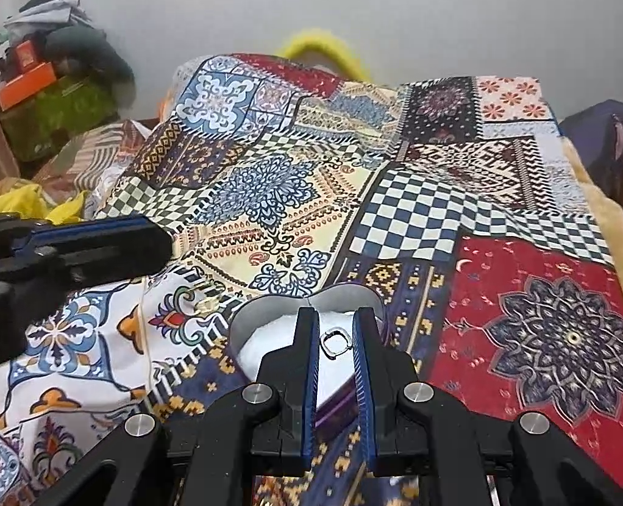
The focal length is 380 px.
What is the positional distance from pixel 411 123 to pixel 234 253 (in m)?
0.46

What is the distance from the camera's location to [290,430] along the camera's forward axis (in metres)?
0.07

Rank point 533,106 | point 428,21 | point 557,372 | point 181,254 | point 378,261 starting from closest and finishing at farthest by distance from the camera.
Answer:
point 557,372 < point 378,261 < point 181,254 < point 533,106 < point 428,21

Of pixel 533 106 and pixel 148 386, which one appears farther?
pixel 533 106

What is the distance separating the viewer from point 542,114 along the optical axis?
521mm

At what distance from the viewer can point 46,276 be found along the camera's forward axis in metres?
0.09

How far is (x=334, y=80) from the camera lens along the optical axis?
2.417 ft

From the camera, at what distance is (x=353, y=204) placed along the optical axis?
13.42 inches

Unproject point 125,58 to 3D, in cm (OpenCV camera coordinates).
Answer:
(-88.9, -89.2, 144.1)

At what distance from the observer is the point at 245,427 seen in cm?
7.1

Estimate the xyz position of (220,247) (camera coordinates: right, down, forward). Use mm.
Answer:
(-77, -4, 314)

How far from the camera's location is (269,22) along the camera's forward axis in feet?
4.05

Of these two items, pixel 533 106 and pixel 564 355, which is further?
pixel 533 106

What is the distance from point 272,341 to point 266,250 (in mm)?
106

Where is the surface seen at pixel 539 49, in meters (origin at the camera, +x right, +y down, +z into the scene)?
(0.827, -0.728, 1.037)

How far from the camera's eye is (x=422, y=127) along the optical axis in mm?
611

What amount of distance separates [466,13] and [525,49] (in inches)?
10.06

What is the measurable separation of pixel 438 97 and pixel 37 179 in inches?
46.24

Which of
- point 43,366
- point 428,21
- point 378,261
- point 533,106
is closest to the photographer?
point 43,366

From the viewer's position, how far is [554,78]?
109.2 centimetres

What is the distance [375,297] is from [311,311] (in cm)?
12.2

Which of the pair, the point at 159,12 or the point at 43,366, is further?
the point at 159,12

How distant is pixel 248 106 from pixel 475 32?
987 millimetres
